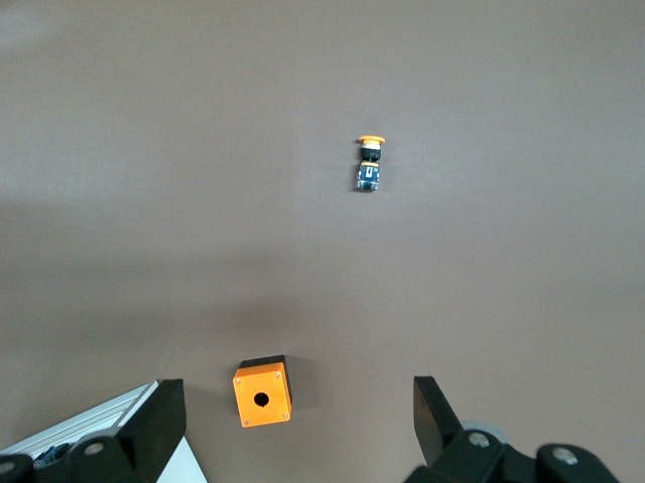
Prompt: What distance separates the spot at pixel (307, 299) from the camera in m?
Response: 0.612 meters.

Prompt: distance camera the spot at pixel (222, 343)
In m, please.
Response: 0.618 meters.

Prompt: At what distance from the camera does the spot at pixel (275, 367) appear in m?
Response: 0.578 meters.

